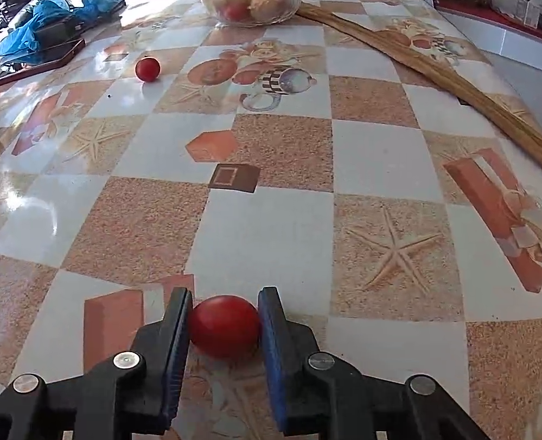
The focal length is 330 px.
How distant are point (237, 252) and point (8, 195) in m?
0.164

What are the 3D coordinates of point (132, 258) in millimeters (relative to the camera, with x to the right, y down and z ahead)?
(-63, 18, 144)

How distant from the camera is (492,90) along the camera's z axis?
9.11 inches

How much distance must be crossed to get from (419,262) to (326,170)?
2.72 inches

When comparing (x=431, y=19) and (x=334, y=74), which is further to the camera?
(x=431, y=19)

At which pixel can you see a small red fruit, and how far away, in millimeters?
[225,327], 105 millimeters

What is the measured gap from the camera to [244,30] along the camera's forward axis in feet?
1.058

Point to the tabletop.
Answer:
[374,145]

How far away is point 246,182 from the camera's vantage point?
173mm

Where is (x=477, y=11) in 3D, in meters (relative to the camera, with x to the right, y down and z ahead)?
(1.203, -1.129, 1.337)

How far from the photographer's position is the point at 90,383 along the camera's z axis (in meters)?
0.061

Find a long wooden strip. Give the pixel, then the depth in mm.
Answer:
(466, 96), 215 mm

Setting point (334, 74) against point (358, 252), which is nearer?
point (358, 252)

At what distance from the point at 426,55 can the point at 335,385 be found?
0.320 m

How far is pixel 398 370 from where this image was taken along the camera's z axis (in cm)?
11.1

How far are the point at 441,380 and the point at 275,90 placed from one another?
20.8 cm

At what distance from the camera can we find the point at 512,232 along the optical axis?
0.147 metres

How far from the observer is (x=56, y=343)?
11.5 cm

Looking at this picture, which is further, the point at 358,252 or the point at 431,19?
the point at 431,19

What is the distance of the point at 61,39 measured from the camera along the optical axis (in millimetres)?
356
